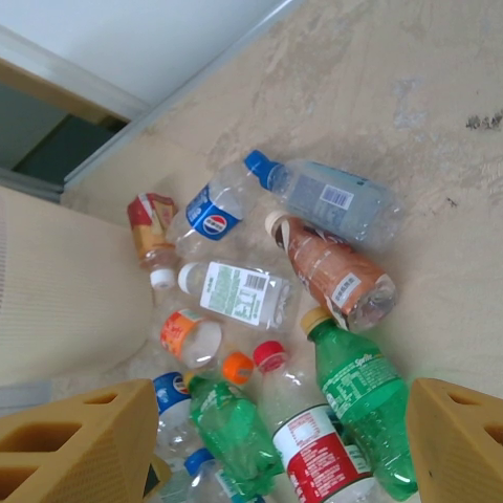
**Question:** Suppose the green bottle at [366, 403] gets nudged to the right in the picture; would it end up more centred?
**Answer:** no

**Question:** Does a rightward nudge carry the brown bottle at [341, 278] away from the centre or toward the centre of the image?
**Answer:** away from the centre

